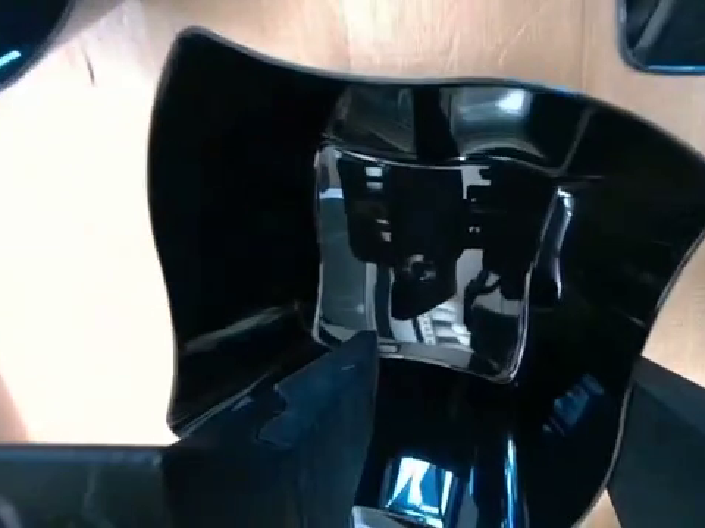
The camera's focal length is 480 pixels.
end effector approach offset of the raised-rim plate at 428,286:
0.015 meters
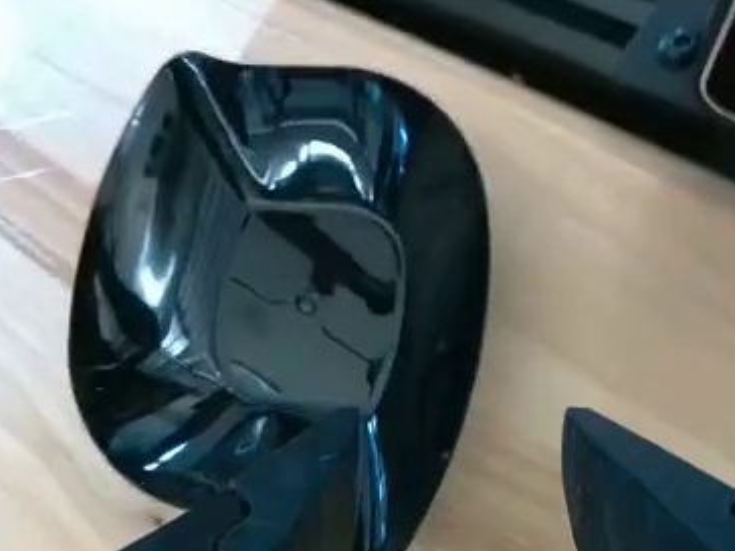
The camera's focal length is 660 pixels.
end effector approach offset of the wavy-edged plate at 267,297:
0.037 meters
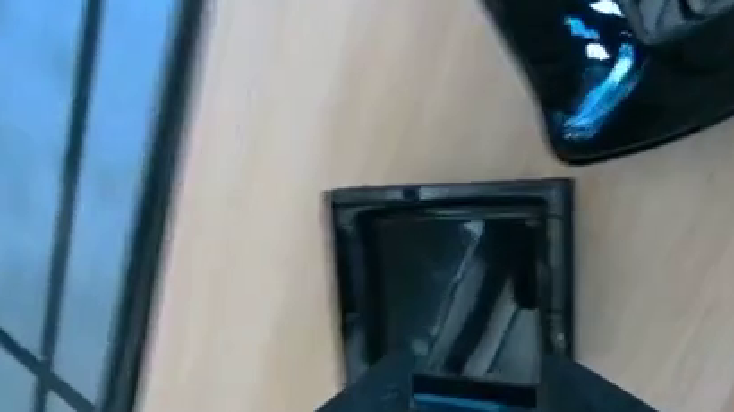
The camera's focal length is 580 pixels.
end effector approach offset of the rounded wavy-edged glossy black dish at 700,34:
0.028 meters
